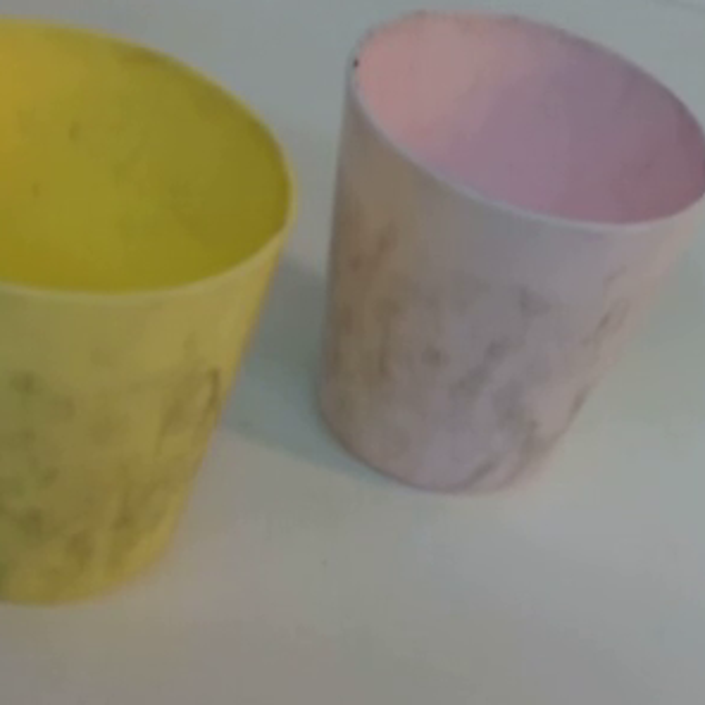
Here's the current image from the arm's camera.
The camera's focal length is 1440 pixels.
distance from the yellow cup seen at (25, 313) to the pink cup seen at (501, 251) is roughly 0.11 m
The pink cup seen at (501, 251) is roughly 0.08 m across.
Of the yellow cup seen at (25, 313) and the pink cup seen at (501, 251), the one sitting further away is the pink cup.
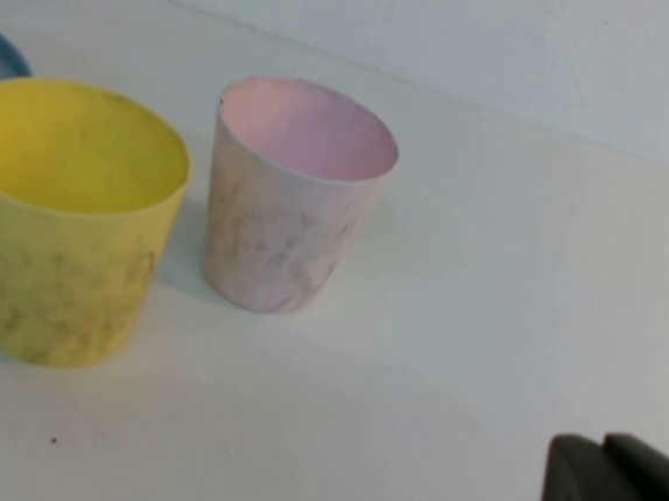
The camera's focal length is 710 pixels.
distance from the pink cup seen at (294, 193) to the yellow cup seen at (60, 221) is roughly 0.11 m
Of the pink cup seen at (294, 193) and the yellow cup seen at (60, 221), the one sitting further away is the pink cup.
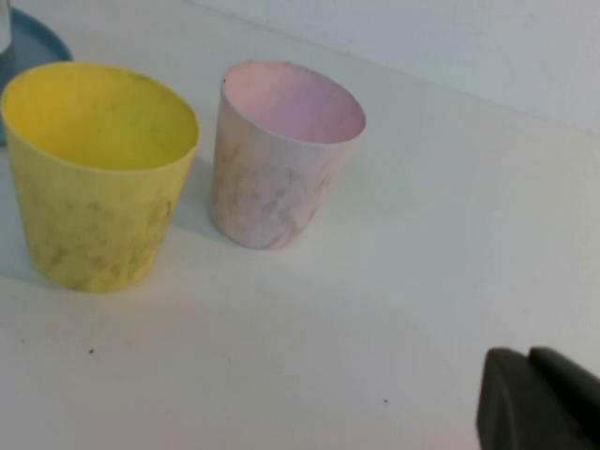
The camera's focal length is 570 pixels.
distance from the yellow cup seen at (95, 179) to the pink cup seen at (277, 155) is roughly 0.10 m
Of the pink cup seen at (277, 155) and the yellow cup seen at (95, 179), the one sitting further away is the pink cup.
